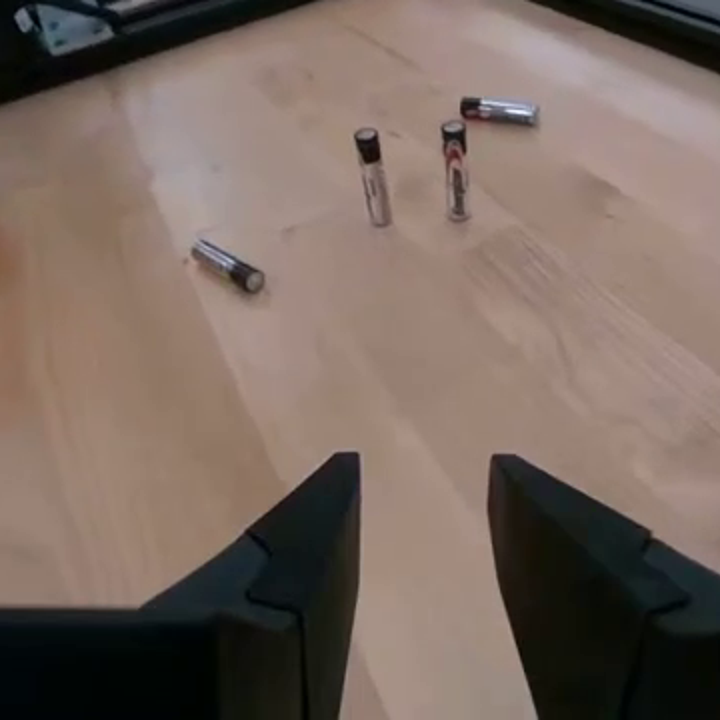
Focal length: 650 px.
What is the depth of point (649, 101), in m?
0.338
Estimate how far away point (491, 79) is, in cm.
38.7
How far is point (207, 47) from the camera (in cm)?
50.9
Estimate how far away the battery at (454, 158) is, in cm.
28.6
